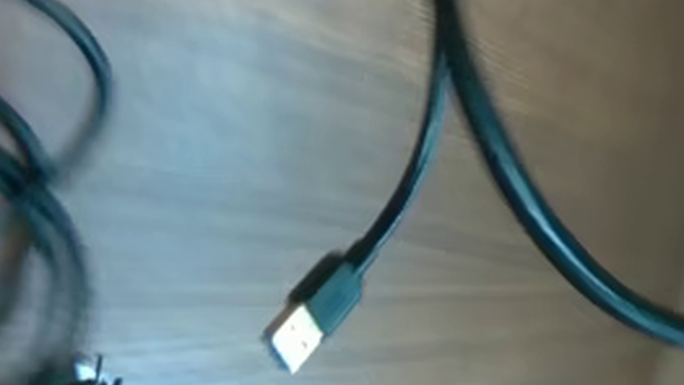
<question>How far from the camera would you say the spot at pixel (118,53) is?
A. 200 centimetres
B. 110 centimetres
C. 61 centimetres
D. 33 centimetres</question>
<answer>D. 33 centimetres</answer>
<question>checking depth order, the spot at pixel (120,40) or the spot at pixel (518,126) nearer the camera?
A. the spot at pixel (120,40)
B. the spot at pixel (518,126)</question>
<answer>A. the spot at pixel (120,40)</answer>
<question>distance from the spot at pixel (40,238) to the spot at pixel (48,165)?
A. 6 centimetres
B. 1 centimetre
C. 12 centimetres
D. 3 centimetres</question>
<answer>D. 3 centimetres</answer>
<question>I want to know how far the spot at pixel (321,136) is from the camera.
A. 100 centimetres
B. 42 centimetres
C. 65 centimetres
D. 27 centimetres</question>
<answer>B. 42 centimetres</answer>
<question>Determine whether the spot at pixel (651,217) or the spot at pixel (40,238) is closer to the camera.
A. the spot at pixel (651,217)
B. the spot at pixel (40,238)</question>
<answer>B. the spot at pixel (40,238)</answer>
